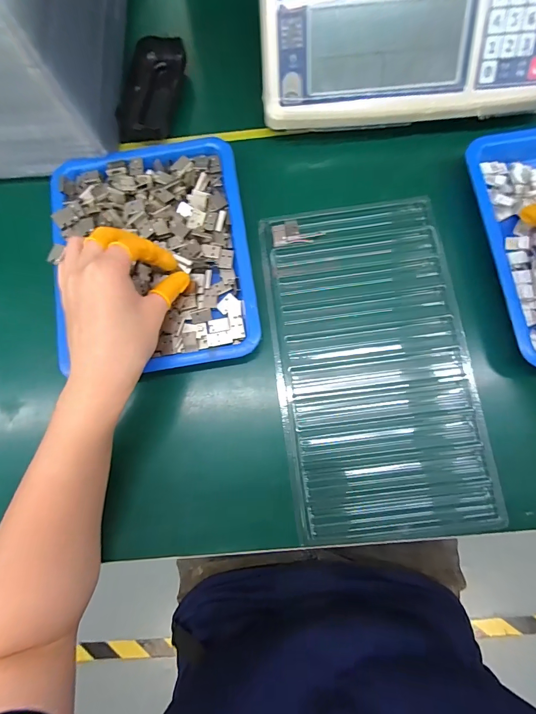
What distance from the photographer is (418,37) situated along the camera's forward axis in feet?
0.952

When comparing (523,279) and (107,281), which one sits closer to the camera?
(107,281)

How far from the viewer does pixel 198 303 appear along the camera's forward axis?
0.313 m

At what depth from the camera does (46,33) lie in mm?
246

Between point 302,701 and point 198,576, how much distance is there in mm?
234

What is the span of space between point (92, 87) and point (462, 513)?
47.7 cm

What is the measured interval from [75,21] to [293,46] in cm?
18.3

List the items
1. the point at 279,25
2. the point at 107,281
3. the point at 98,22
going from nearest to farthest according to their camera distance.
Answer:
the point at 107,281
the point at 279,25
the point at 98,22

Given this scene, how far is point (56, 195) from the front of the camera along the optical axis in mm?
320

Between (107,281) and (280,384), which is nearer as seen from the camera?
(107,281)

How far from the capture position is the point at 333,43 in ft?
0.978

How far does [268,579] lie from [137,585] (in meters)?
1.064

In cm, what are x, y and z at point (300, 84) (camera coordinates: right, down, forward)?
(2.9, -24.7, 31.1)

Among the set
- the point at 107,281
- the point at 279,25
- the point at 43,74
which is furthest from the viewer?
the point at 279,25

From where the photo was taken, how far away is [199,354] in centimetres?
29.1

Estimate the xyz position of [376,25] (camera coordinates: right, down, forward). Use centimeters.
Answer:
(9.2, -28.1, 29.0)

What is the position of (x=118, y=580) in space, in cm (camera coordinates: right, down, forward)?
(-51.1, 76.1, 116.8)

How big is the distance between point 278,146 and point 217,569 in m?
0.496

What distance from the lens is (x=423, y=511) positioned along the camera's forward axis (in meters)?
0.277

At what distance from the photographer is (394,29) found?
11.40 inches

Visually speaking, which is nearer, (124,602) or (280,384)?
(280,384)

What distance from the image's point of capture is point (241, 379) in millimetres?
311

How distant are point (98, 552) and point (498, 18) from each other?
54.9cm
